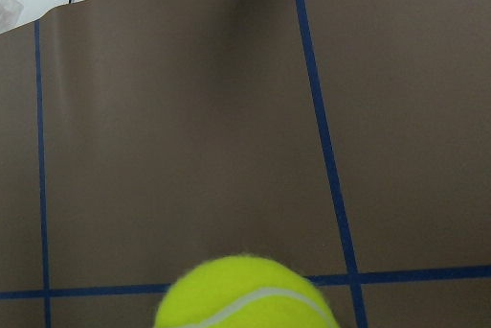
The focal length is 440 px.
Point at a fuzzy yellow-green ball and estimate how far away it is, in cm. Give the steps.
Pixel: (236, 303)
Edges: (161, 303), (326, 303)
Span in pixels = 326 - 161 = 165 px
Actual span ≈ 5.7 cm
Distance from the camera = focal length * actual span / span in pixels = 440 * 5.7 / 165 = 15.2 cm
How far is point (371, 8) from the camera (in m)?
0.455
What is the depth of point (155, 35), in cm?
57.2
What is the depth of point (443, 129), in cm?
41.0
